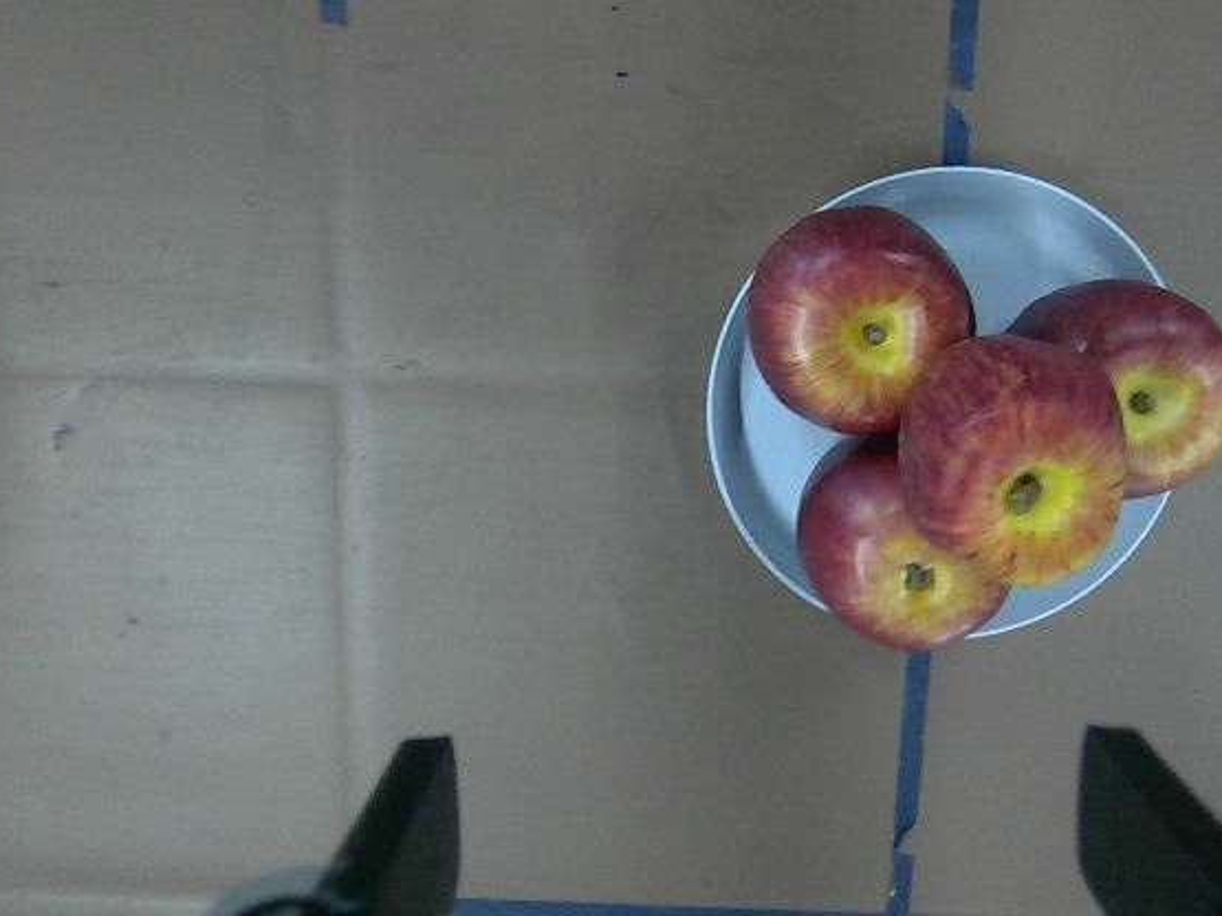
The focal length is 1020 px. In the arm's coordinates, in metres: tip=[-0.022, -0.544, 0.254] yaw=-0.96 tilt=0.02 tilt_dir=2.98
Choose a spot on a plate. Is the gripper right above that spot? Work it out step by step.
Plate: at (1022, 238)
Where the gripper would land: (731, 472)
Offset right in the picture ≈ 0.112 m
Offset up in the picture ≈ 0.087 m
Picture right, in the arm's axes = (cos(yaw), sin(yaw)) = (cos(-0.96), sin(-0.96)) = (0.574, -0.819)
Picture up, in the arm's axes = (-sin(yaw), cos(yaw)) = (0.819, 0.574)
Move = offset right × picture right + offset up × picture up = 0.112 × (0.574, -0.819) + 0.087 × (0.819, 0.574) = (0.136, -0.042) m
New position = tip + move = (-0.022, -0.544) + (0.136, -0.042) = (0.114, -0.586) m
Distance to move = √(0.136² + (-0.042)²) = 0.142 m
Lined up (within 0.02 m)? 0.142 ≥ 0.02, so no
